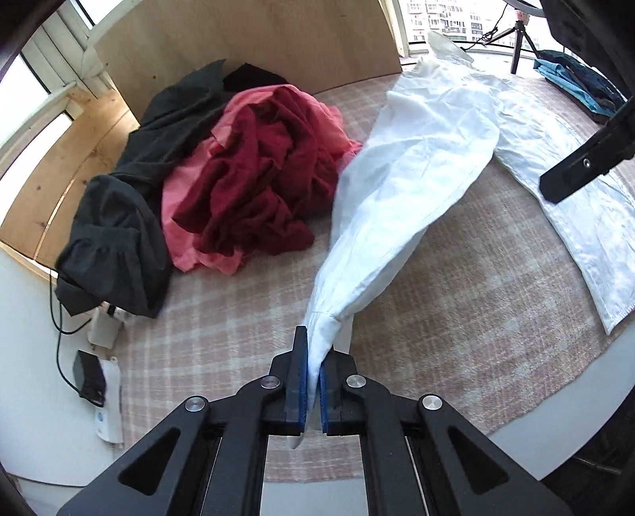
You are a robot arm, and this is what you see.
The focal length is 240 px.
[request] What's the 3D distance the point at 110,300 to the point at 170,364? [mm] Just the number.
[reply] 125
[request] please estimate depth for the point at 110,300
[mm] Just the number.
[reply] 242
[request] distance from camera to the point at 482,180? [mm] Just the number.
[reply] 224
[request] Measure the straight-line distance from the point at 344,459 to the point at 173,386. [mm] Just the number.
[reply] 212
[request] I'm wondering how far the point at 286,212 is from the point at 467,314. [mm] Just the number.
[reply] 191
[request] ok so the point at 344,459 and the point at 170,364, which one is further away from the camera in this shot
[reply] point at 170,364
